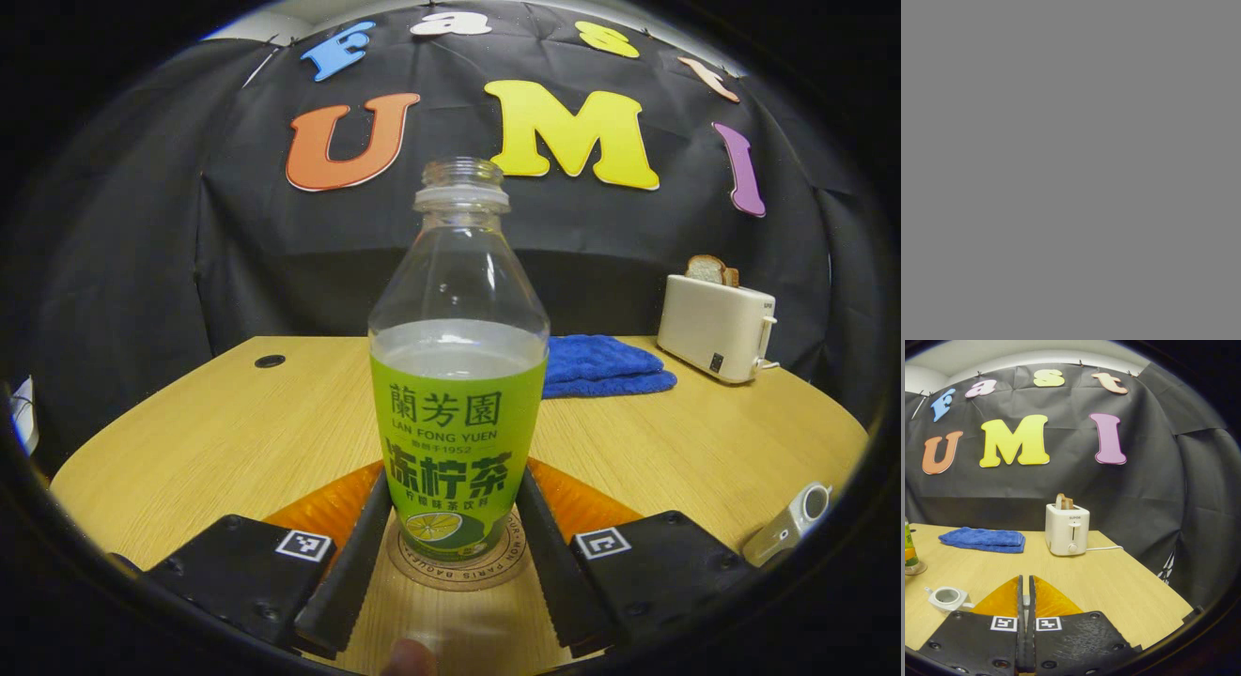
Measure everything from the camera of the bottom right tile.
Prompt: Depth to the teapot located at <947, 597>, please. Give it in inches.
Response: 5.2 inches

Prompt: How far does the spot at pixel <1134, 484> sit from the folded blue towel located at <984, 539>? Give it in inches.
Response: 27.9 inches

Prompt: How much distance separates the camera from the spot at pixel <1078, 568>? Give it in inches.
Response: 15.7 inches

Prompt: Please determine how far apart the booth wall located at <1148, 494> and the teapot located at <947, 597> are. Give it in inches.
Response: 32.8 inches

